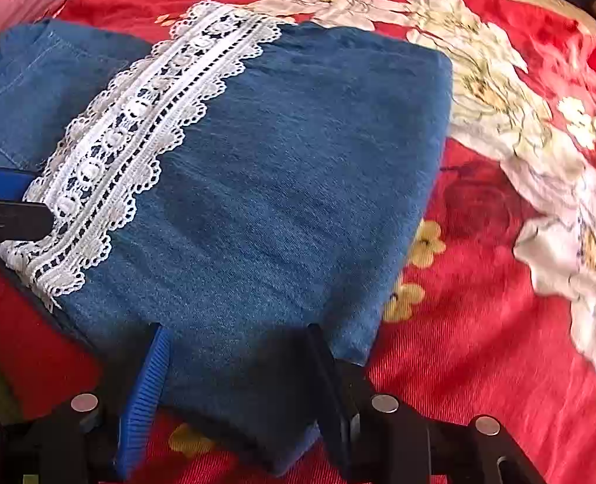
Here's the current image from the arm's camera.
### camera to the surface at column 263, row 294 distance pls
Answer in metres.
It's roughly 0.120 m from the lens.

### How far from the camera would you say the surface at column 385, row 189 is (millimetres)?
The camera is 142 mm from the surface at column 385, row 189.

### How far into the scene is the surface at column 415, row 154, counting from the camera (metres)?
Close to 0.152 m.

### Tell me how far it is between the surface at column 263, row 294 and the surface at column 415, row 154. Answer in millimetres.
My estimate is 91 mm.

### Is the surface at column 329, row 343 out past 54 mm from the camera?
yes

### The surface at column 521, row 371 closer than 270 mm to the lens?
yes

